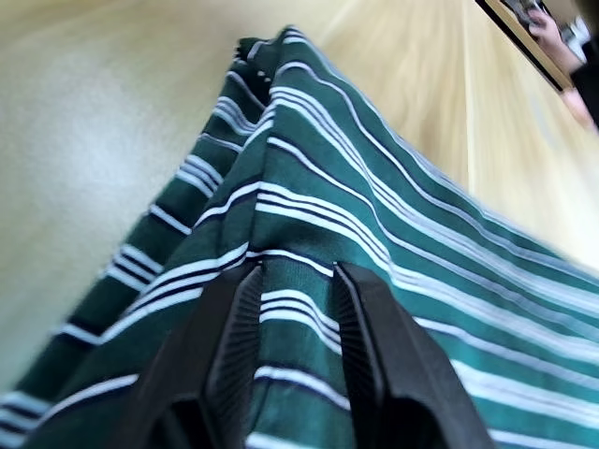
the point at (398, 318) observed depth: 6.8 cm
the point at (390, 100) distance from lens: 22.4 cm
camera-to-point at (547, 298) distance: 19.7 cm
more distant of the point at (569, 295) / the point at (200, 167): The point at (569, 295)
measured depth of the point at (347, 163): 13.3 cm
straight-line distance the point at (569, 295) to the point at (390, 100): 19.6 cm
straight-line distance the point at (547, 298) to the point at (200, 167): 23.7 cm
